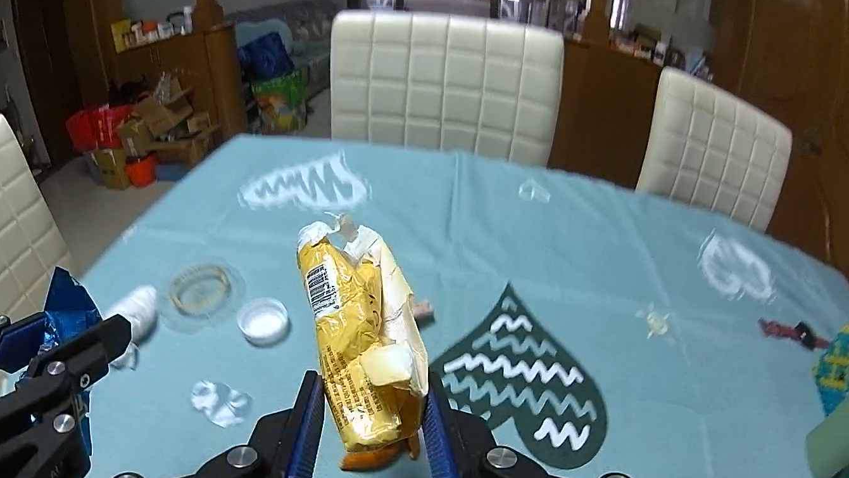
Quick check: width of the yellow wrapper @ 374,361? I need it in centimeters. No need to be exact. I'd estimate 3 centimeters.
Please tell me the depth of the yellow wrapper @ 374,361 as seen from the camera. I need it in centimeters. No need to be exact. Approximately 11 centimeters.
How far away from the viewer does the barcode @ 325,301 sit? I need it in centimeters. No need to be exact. 13 centimeters, roughly.
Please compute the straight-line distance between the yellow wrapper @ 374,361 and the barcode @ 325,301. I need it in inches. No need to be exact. I get 1 inch.
